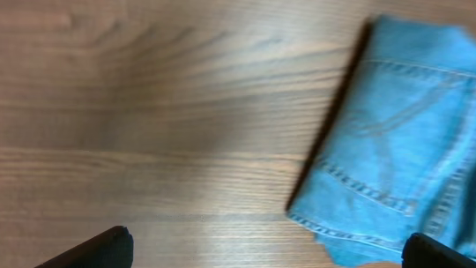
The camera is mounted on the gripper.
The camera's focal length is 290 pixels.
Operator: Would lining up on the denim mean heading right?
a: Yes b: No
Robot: a: Yes
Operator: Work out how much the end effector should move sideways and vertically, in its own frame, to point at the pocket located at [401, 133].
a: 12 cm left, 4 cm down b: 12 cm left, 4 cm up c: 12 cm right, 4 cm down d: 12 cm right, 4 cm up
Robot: c: 12 cm right, 4 cm down
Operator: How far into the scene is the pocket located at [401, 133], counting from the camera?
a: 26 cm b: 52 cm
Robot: a: 26 cm
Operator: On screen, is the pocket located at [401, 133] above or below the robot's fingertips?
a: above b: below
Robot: a: above
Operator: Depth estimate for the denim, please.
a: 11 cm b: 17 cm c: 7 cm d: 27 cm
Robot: d: 27 cm
